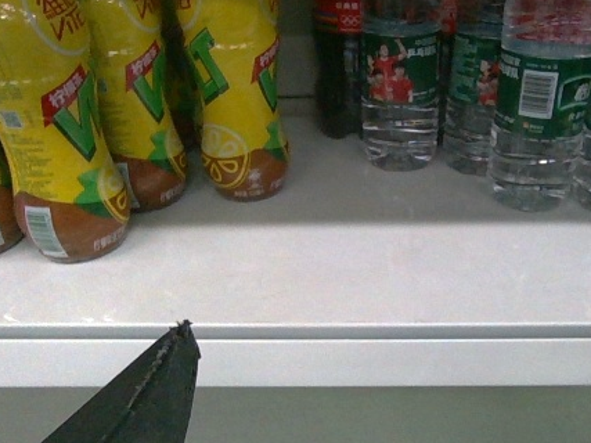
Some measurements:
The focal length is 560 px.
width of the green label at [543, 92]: 5.9 centimetres
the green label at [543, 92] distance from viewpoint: 36.8 centimetres
